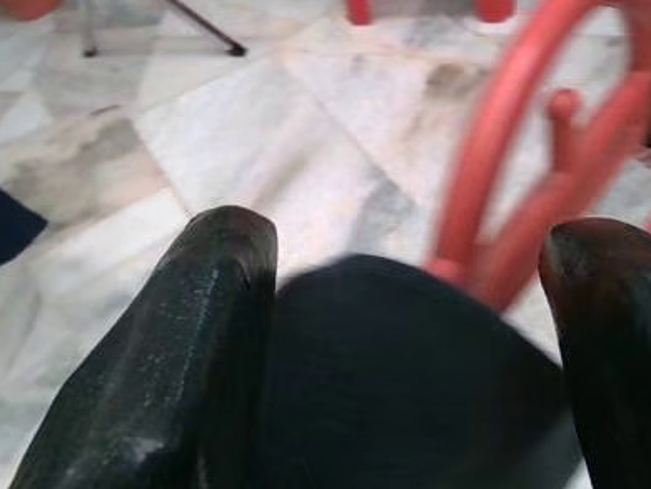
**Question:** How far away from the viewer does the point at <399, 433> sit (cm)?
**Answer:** 10.1 centimeters

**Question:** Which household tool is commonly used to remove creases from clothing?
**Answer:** An iron

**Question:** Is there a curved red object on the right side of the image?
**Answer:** Yes, a curved red object is visible on the right side.

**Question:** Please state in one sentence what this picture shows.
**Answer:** The picture shows two dark gripper fingers and a dark, rounded object between them, with a pale tiled floor and red furniture-like parts beyond.

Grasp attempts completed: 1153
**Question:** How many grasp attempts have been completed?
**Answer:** 1153 grasp attempts

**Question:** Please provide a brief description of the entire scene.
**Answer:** Two dark, worn-looking fingers extend into the view from below, with a smooth, dark shape between them. Beyond them lies a pale, marble-like floor with grey and brownish patches. A curved red frame stands on the right, and thin dark legs are visible near the top left.

